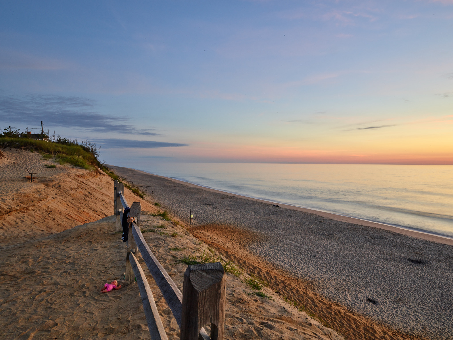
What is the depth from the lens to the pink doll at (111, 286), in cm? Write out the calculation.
Edge pixels: (100, 291), (121, 286)
Physical span across the view ≈ 38.9 cm
Span in the image = √((121 - 100)² + (291 - 286)²) = 22 px
Focal length ≈ 250 px
Distance from the camera = focal length · physical span / span in the image = 250 · 38.9 / 22 = 442.0 cm
